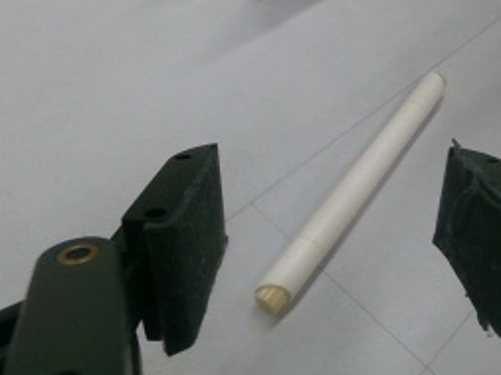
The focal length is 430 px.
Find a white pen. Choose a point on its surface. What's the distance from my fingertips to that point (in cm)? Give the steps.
Where the fingertips would meet: pixel (321, 201), depth ≈ 10.8 cm
White pen: pixel (357, 185), depth ≈ 17.9 cm
Ahead = object depth - fingertip depth = 17.9 - 10.8 = 7.1 cm
Right of the fingertips ≈ 1.8 cm
Down from the fingertips ≈ -1.0 cm
Total distance = sqrt(ahead^2 + right^2 + down^2) = sqrt(7.1^2 + 1.8^2 + (-1.0)^2) = 7.4 cm
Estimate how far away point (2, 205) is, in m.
0.17
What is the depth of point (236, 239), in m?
0.17
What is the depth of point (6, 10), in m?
0.24
